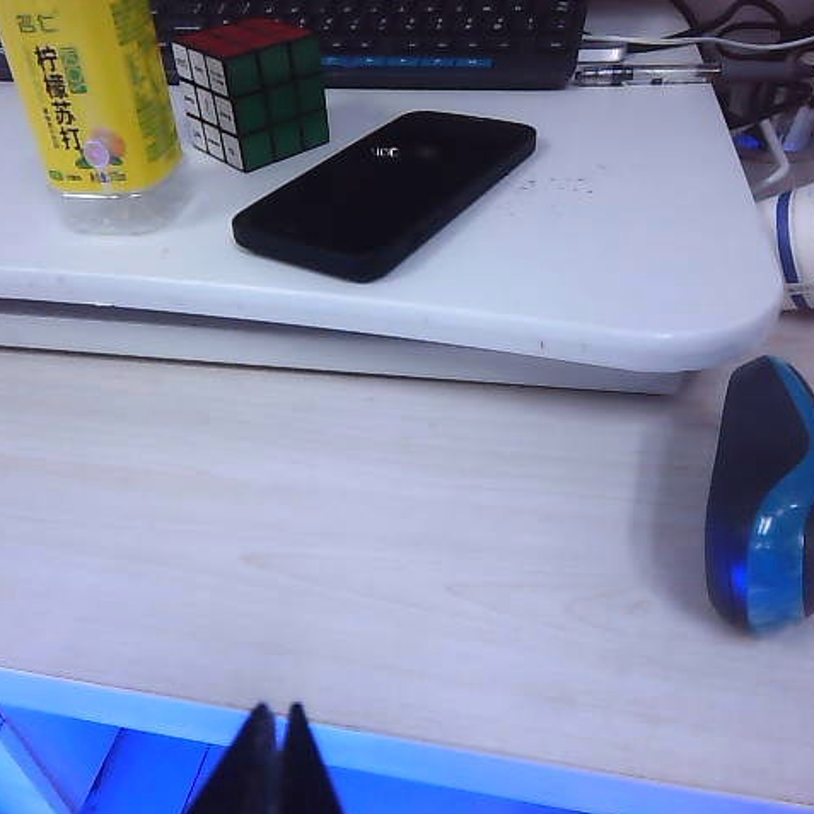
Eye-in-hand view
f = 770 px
(1) If air were blown at the blue mouse near (x=780, y=502) from the photo's middle outward, which way would the blue mouse near (x=780, y=502) be pushed, right or left?
Solution: Right
(2) If this photo were mirrored left to right, would the blue mouse near (x=780, y=502) end up on the right half?
Solution: No
